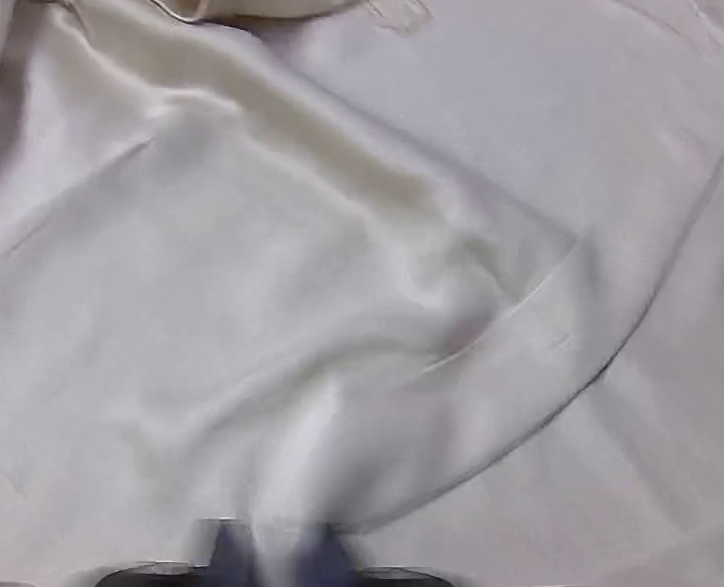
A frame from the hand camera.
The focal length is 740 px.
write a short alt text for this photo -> a shiny, rumpled piece of pale fabric is spread out in front of a dark gripper.
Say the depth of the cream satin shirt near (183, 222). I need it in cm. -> 19.3
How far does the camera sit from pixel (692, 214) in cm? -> 21.1
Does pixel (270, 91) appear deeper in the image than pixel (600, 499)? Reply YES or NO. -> YES
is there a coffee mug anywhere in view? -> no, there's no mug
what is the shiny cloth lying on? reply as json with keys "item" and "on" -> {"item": "shiny cloth", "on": "pale, whitish surface"}
